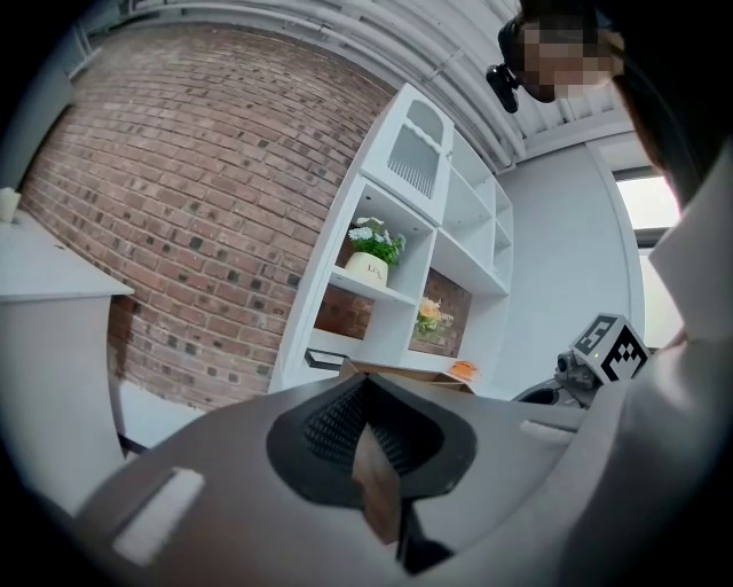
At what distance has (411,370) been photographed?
25.0 centimetres

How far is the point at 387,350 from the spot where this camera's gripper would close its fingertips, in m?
0.421

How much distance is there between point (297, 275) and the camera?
619mm

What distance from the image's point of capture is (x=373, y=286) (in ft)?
1.362

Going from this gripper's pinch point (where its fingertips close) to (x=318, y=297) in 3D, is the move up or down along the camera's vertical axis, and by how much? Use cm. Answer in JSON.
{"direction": "up", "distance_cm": 3.7}

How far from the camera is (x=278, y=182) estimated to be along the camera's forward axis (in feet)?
1.860

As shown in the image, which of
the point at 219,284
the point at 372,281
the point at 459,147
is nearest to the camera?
the point at 372,281

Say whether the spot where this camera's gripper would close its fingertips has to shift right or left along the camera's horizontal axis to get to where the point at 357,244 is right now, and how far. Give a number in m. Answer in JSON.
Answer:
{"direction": "left", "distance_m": 0.030}

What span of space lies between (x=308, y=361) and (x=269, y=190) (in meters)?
0.616

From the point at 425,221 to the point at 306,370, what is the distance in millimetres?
524

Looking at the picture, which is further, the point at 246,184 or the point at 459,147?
the point at 459,147

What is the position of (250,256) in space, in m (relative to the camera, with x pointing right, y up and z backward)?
(-0.407, 0.117, -0.536)

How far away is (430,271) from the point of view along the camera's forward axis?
3.106ft

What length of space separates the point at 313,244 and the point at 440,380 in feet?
1.985

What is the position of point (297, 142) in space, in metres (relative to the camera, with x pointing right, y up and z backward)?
(-0.297, 0.634, -0.584)

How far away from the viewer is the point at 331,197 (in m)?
0.673

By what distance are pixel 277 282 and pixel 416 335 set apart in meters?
0.728

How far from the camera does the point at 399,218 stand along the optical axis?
50.6 centimetres

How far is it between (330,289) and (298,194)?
0.402 m

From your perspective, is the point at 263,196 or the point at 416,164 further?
the point at 263,196

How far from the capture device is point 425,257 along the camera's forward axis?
0.506 metres

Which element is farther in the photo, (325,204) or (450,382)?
(325,204)

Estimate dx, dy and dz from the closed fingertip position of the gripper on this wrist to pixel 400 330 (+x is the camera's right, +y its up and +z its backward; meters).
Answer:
(0.092, -0.067, -0.382)

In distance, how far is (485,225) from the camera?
0.770m

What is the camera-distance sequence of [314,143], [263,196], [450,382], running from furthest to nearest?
[314,143], [263,196], [450,382]

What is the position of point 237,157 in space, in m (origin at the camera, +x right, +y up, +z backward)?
(-0.497, 0.511, -0.478)

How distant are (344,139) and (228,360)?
107.8cm
